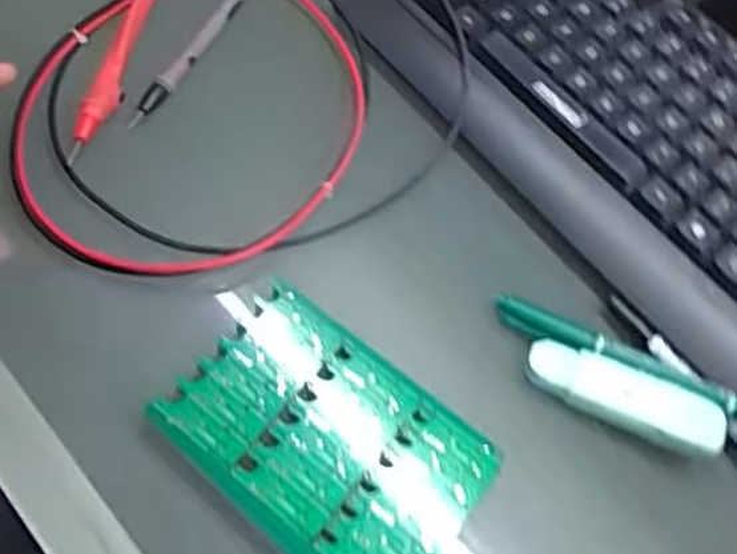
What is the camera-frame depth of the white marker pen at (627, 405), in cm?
38.4
